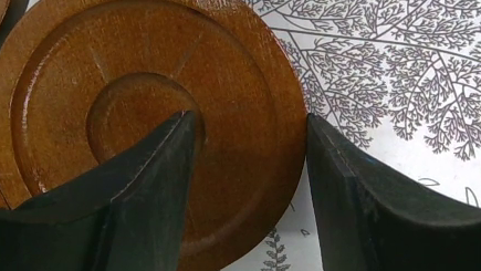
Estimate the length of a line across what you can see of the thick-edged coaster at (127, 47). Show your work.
Actual size ~ 10.7 cm
Edges: (4, 48), (299, 176)
Size in the image = sqrt((299 - 4)**2 + (176 - 48)**2) = 322 px
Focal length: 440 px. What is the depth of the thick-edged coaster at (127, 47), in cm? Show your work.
Distance from the camera = focal length * actual size / size in the image = 440 * 10.7 / 322 = 14.6 cm
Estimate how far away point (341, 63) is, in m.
0.151
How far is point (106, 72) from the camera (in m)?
0.146
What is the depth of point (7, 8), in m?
0.142
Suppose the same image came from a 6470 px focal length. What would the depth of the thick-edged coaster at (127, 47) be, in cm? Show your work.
Distance from the camera = focal length * actual size / size in the image = 6470 * 10.7 / 322 = 215.0 cm
